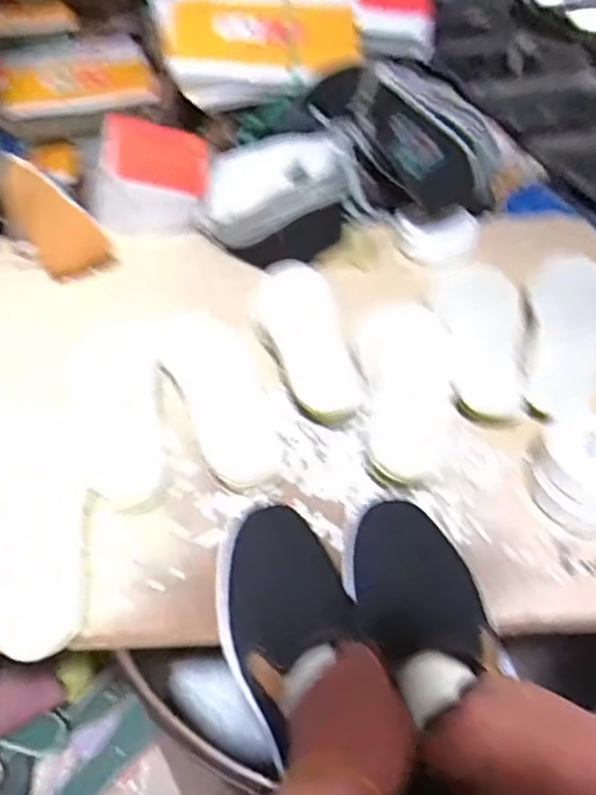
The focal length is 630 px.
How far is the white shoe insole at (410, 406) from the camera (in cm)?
66.3
